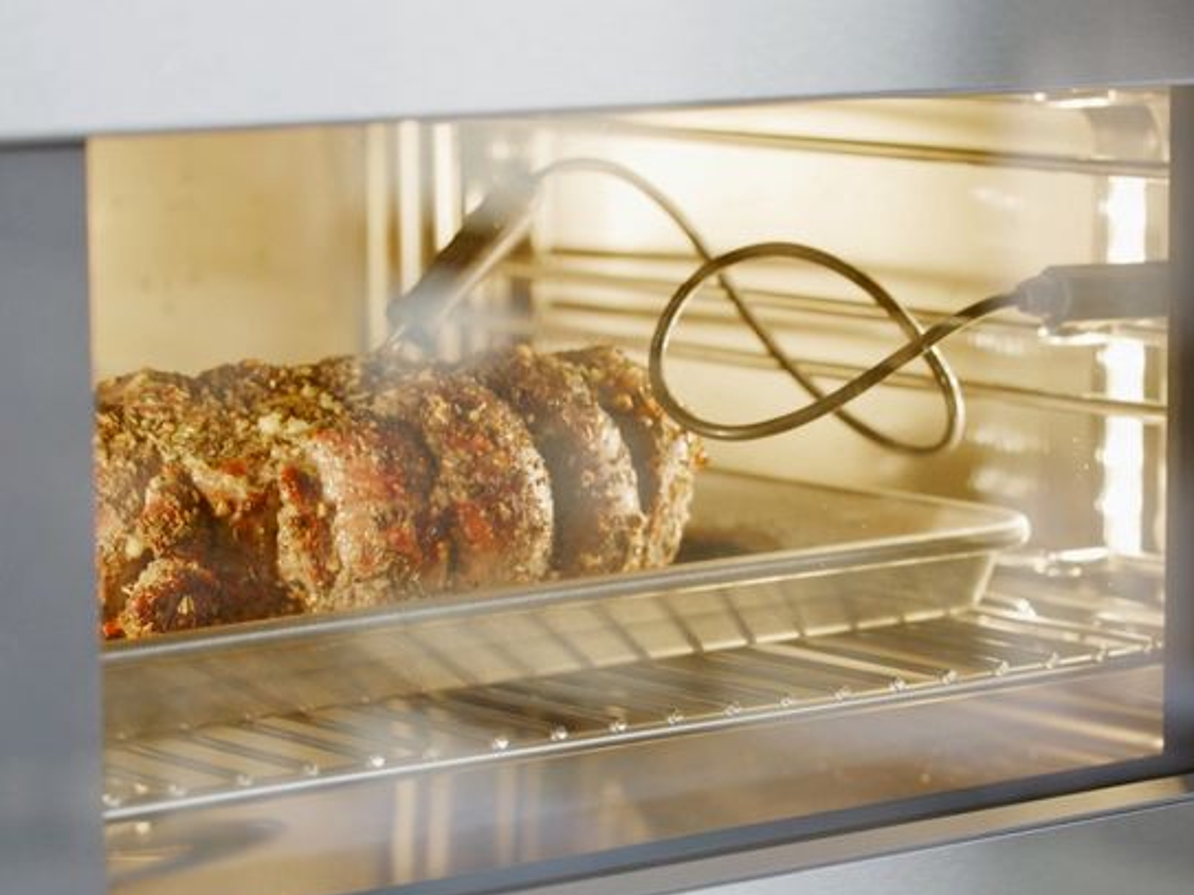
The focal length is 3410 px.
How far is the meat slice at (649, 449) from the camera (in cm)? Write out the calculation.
Opposite edges: (586, 347), (671, 562)
Actual size ~ 9.7 cm
Apparent size = sqrt((671 - 586)**2 + (562 - 347)**2) = 231 px
Depth = focal length * actual size / apparent size = 3410 * 9.7 / 231 = 143.2 cm
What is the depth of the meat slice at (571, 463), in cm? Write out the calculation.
Opposite edges: (521, 346), (617, 572)
Actual size ~ 10.1 cm
Apparent size = sqrt((617 - 521)**2 + (572 - 346)**2) = 246 px
Depth = focal length * actual size / apparent size = 3410 * 10.1 / 246 = 140.0 cm
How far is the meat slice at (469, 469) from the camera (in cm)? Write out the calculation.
Opposite edges: (425, 364), (522, 584)
Actual size ~ 9.7 cm
Apparent size = sqrt((522 - 425)**2 + (584 - 364)**2) = 240 px
Depth = focal length * actual size / apparent size = 3410 * 9.7 / 240 = 137.8 cm
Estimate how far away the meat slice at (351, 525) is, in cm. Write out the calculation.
Opposite edges: (356, 414), (356, 608)
Actual size ~ 7.7 cm
Apparent size = 608 - 414 = 194 px
Depth = focal length * actual size / apparent size = 3410 * 7.7 / 194 = 135.3 cm
